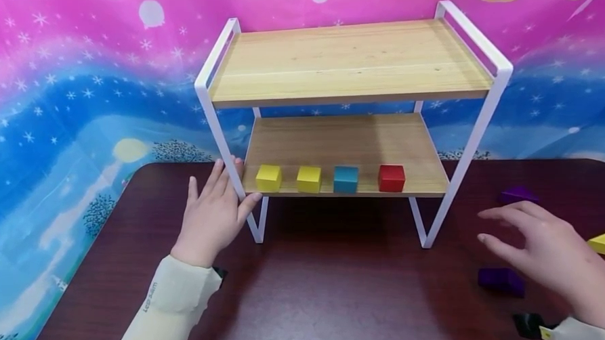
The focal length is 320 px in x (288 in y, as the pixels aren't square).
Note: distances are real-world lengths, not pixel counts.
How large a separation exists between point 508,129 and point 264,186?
1.666 ft

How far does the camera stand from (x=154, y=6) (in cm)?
44.0

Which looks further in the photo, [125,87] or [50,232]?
[125,87]

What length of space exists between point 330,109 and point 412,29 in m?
0.199

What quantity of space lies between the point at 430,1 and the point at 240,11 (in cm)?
25.5

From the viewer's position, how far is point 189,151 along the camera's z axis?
702 mm

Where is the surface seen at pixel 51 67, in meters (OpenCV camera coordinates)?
(-0.423, -0.194, 0.495)

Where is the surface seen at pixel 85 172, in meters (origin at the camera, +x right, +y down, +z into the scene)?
(-0.410, 0.004, 0.562)

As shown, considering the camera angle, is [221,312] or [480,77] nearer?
[480,77]

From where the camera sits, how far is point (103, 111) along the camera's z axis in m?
0.601

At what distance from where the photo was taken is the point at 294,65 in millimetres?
375

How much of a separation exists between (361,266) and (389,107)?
305 mm

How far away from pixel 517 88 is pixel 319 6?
1.303 ft

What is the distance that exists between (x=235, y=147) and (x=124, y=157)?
0.871ft

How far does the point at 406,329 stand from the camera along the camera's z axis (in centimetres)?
46.9

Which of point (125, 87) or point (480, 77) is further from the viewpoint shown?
point (125, 87)

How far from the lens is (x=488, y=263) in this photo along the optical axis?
21.03 inches

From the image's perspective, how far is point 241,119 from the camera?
2.058ft

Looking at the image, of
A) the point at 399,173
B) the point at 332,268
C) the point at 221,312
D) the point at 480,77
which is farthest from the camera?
the point at 332,268

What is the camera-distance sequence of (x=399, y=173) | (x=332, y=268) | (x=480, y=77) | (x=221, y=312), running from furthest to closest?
(x=332, y=268), (x=221, y=312), (x=399, y=173), (x=480, y=77)

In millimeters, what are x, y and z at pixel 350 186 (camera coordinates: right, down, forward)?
(63, 24, 434)

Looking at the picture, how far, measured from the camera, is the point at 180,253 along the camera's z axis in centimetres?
36.9

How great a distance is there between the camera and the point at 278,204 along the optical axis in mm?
624
